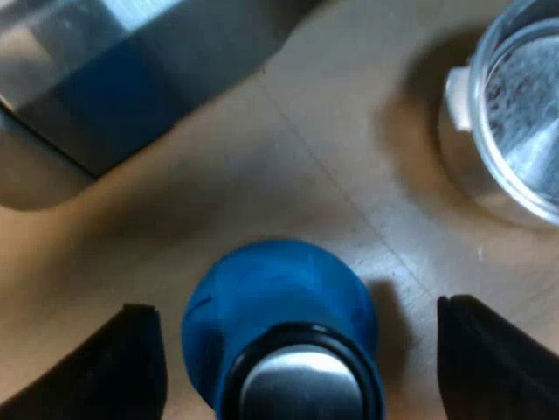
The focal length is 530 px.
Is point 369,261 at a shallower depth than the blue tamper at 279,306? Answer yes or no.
no

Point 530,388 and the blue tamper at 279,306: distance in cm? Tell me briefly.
About 4.5 centimetres, straight-line.

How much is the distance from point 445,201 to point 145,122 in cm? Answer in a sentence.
That's roughly 8.6 centimetres.

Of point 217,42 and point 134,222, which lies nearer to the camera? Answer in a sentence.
Point 217,42 sits closer.

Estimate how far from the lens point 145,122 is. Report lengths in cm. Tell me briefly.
12.3 centimetres or so.

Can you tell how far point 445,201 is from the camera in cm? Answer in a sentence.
That's 15.3 centimetres.

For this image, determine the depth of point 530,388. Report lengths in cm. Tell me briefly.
Looks like 8.0 centimetres.

